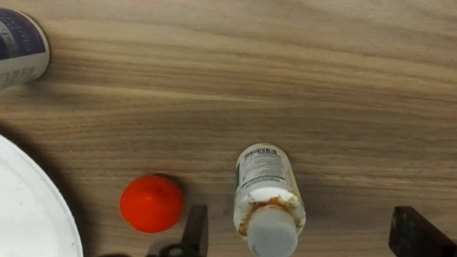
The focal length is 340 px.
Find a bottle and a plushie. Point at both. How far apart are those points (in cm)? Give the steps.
Bottle: pixel (263, 172), depth ≈ 20.7 cm
Plushie: pixel (151, 203), depth ≈ 23.2 cm
Difference across the image ≈ 7.7 cm
Depth difference = 23.2 − 20.7 = 2.5 cm
Total distance = √(difference across the image² + depth difference²) = √(7.7² + 2.5²) = 8.1 cm
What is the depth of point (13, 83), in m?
0.207
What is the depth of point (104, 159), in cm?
26.6
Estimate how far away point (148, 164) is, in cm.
26.7
